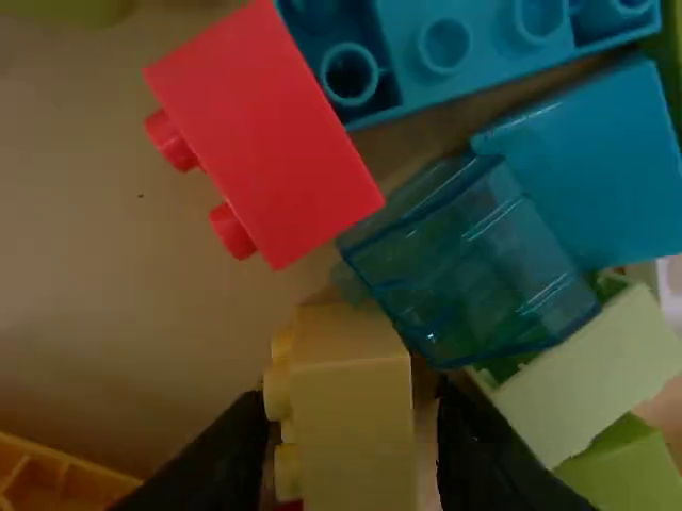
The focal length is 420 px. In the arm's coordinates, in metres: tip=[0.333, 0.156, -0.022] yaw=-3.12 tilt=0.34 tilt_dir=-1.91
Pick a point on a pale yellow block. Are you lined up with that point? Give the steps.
Pale yellow block: at (351, 427)
Spot straight below the gripper: (352, 410)
Error right in the picture ~ -0.004 m
Error up in the picture ~ 0.012 m (as if seen from straight overhead; perspective puts the point's pixel below the landing spot)
Picture right, in the arm's axes = (cos(yaw), sin(yaw)) = (cos(-3.12), sin(-3.12)) = (-1.000, -0.022)
Picture up, in the arm's axes = (-sin(yaw), cos(yaw)) = (0.022, -1.000)
Move = error right * picture right + error up * picture up = -0.004 * (-1.000, -0.022) + 0.012 * (0.022, -1.000) = (0.004, -0.012) m
Goal = tip + move = (0.333, 0.156) + (0.004, -0.012) = (0.337, 0.144) m
Length of the move = sqrt(0.004**2 + (-0.012)**2) = 0.013 m
Lined up (within 0.02 m)? 0.013 < 0.02, so yes
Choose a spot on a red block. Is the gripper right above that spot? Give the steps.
Red block: at (266, 128)
Spot straight below the gripper: (352, 410)
Error right in the picture ~ -0.014 m
Error up in the picture ~ 0.056 m
Picture right, in the arm's axes = (cos(yaw), sin(yaw)) = (cos(-3.12), sin(-3.12)) = (-1.000, -0.022)
Picture up, in the arm's axes = (-sin(yaw), cos(yaw)) = (0.022, -1.000)
Move = error right * picture right + error up * picture up = -0.014 * (-1.000, -0.022) + 0.056 * (0.022, -1.000) = (0.015, -0.056) m
Goal = tip + move = (0.333, 0.156) + (0.015, -0.056) = (0.348, 0.100) m
Length of the move = sqrt(0.015**2 + (-0.056)**2) = 0.058 m
Lined up (within 0.02 m)? 0.058 >= 0.02, so no
